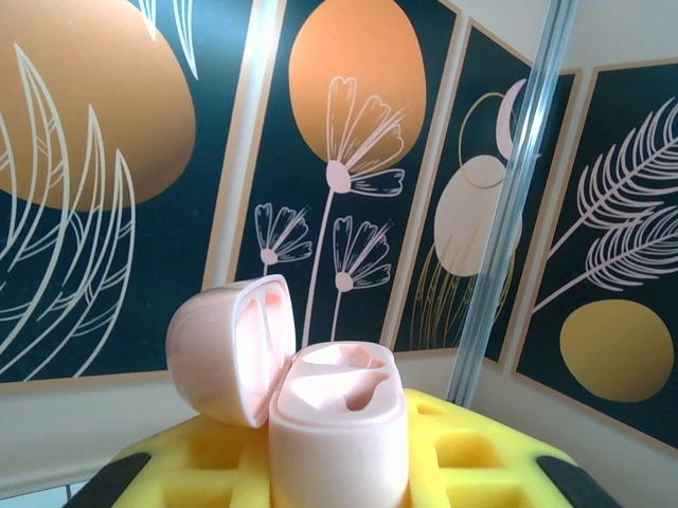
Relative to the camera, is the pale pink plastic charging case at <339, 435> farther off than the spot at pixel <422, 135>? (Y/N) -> N
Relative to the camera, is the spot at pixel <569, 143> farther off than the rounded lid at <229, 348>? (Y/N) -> Y
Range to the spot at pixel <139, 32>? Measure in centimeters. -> Around 44.1 centimeters
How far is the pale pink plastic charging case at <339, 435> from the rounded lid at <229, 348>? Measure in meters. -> Around 0.020 meters
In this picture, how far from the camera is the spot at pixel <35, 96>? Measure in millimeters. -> Around 405 millimeters
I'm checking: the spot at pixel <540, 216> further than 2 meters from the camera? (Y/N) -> N
